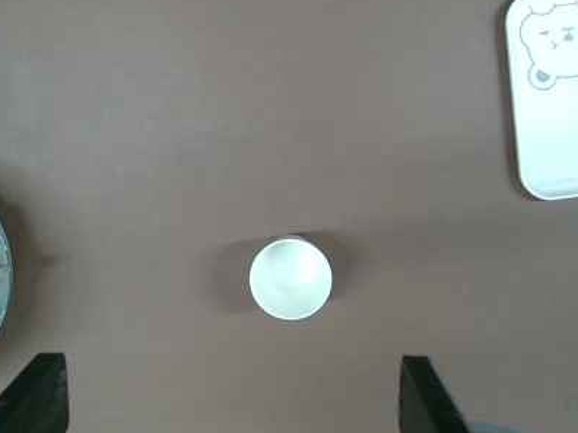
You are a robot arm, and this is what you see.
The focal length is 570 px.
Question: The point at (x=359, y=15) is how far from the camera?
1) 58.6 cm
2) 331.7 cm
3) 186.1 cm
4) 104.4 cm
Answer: 1) 58.6 cm

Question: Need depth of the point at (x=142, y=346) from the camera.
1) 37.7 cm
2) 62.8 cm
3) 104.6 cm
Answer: 2) 62.8 cm

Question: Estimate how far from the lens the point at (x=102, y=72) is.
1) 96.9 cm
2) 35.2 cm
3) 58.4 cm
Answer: 3) 58.4 cm

